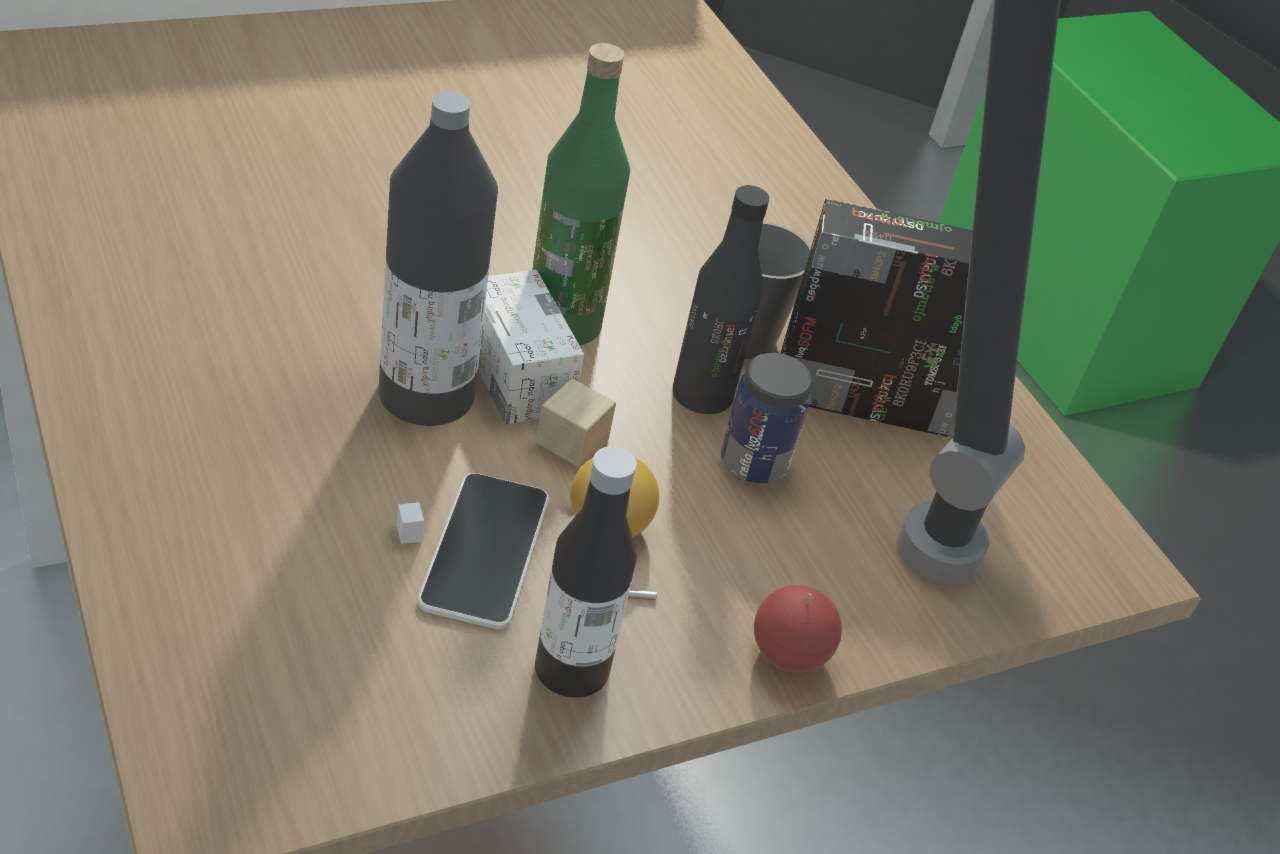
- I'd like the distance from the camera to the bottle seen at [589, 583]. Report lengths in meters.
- about 1.10 m
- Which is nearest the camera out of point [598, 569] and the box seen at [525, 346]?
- point [598, 569]
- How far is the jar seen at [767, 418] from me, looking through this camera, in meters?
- about 1.34 m
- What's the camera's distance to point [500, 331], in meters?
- about 1.38 m
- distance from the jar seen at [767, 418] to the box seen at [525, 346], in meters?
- about 0.22 m
